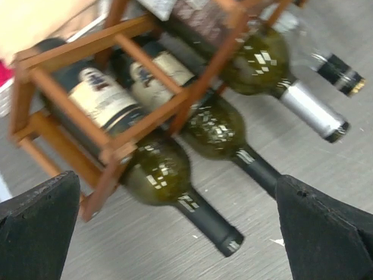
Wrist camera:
how far ahead of the gripper tips is the rack located at (147,129) along its axis
In centimeters, please. 11.5
What's the horizontal offset of the rack located at (147,129) from the tool tip in this view in centimeters? 2.8 to the left
